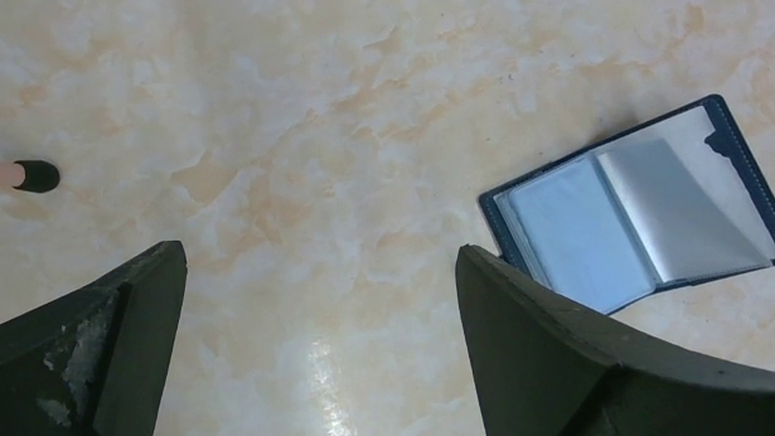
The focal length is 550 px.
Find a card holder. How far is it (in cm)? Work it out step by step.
Location: (647, 217)
Edge pixels: (604, 141), (666, 288)
Apparent size = sqrt((666 - 604)^2 + (288 - 141)^2) = 160 px
Real size: about 10.1 cm
Distance = focal length * real size / apparent size = 550 * 10.1 / 160 = 34.7 cm
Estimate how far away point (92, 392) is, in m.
0.09
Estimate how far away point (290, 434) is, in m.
0.33
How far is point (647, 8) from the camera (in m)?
0.37
